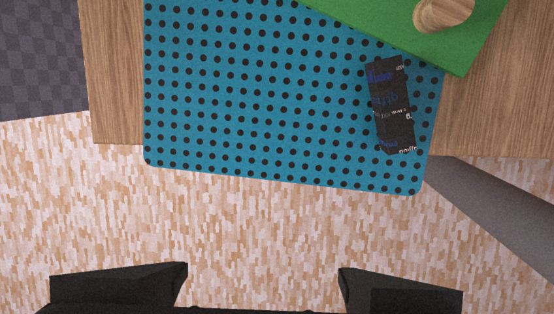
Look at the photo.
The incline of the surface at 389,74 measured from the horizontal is 0 deg.
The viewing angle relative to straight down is 14 deg.
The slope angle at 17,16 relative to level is 90 deg.
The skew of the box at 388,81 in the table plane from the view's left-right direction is 76 deg.
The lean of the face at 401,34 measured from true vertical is 90 deg.
